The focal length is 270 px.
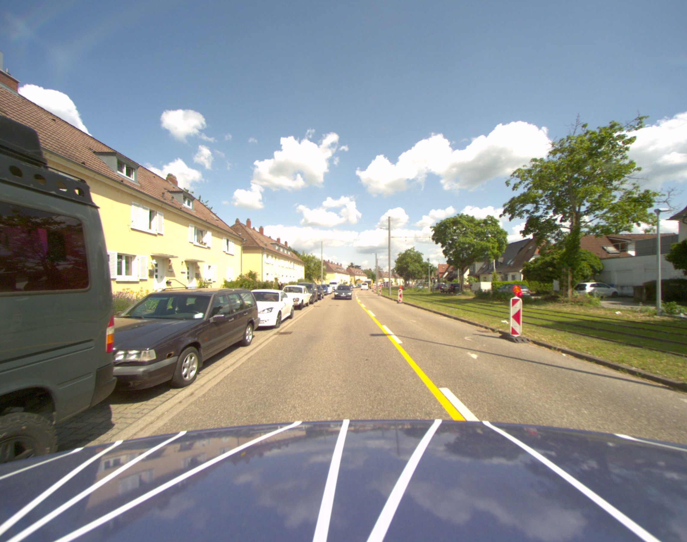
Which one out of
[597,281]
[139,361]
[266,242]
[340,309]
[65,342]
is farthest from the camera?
[266,242]

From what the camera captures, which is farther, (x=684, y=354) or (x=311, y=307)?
(x=311, y=307)

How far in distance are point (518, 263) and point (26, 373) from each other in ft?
189

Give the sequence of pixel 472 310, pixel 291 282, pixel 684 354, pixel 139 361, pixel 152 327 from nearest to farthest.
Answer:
pixel 139 361 < pixel 152 327 < pixel 684 354 < pixel 472 310 < pixel 291 282

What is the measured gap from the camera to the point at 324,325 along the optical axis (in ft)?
36.2

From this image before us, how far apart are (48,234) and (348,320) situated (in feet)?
41.1

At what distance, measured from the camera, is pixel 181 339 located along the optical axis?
4.17 meters

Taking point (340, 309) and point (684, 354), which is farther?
point (340, 309)

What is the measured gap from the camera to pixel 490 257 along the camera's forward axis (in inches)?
1204

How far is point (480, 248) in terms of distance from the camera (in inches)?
1231

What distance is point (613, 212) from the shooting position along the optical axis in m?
16.3

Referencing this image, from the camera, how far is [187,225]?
19968 millimetres

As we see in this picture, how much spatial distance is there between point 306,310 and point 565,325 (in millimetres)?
13689

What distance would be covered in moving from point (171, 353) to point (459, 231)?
113ft

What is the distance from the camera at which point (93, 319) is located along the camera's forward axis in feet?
7.92

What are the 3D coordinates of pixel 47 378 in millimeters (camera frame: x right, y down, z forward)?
(-2239, 813, 2044)

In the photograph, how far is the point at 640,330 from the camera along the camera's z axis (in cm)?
1105

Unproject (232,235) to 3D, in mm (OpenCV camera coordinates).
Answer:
(-10992, -3488, 27227)

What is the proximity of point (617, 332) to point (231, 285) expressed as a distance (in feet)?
82.5

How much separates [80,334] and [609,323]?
18.6m

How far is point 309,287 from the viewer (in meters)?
22.1

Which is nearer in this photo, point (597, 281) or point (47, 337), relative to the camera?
point (47, 337)

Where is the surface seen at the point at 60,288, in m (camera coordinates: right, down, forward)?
(-2.33, 0.15, 2.26)
